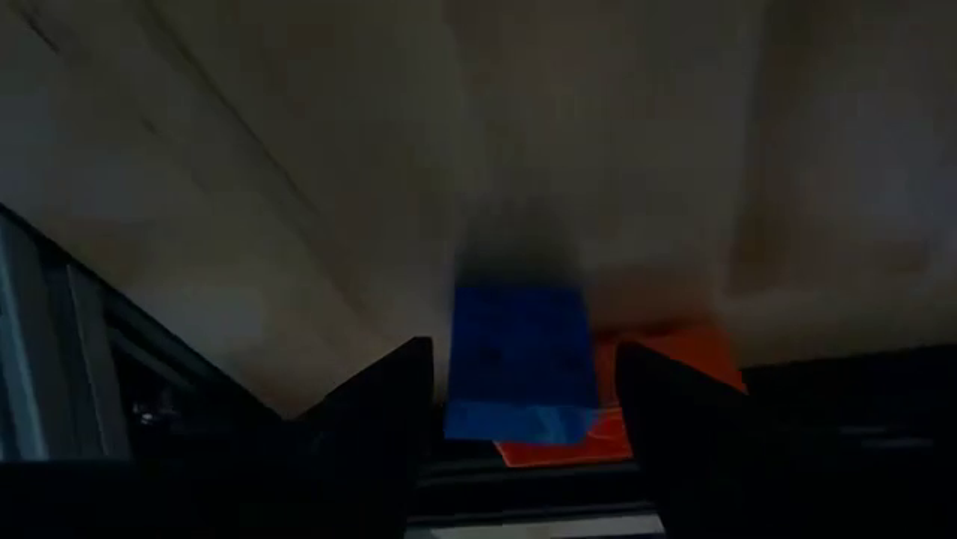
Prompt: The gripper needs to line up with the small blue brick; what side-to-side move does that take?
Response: It comes to 2 mm left.

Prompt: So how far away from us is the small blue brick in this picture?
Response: I'd say 103 mm.

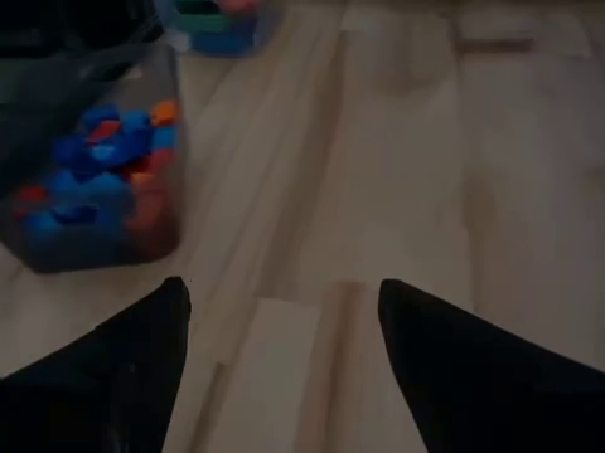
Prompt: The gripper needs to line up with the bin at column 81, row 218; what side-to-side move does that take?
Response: It comes to 127 mm left.

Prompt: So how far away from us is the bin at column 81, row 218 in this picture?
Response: I'd say 275 mm.

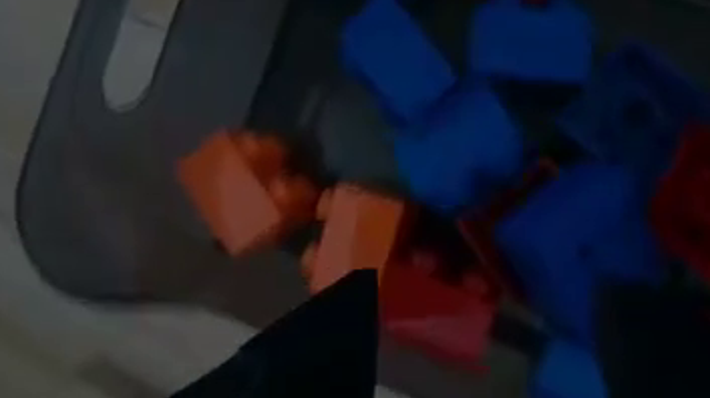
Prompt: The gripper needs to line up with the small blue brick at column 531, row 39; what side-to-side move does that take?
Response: It comes to 15 mm right.

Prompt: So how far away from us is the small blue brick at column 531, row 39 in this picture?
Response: I'd say 173 mm.

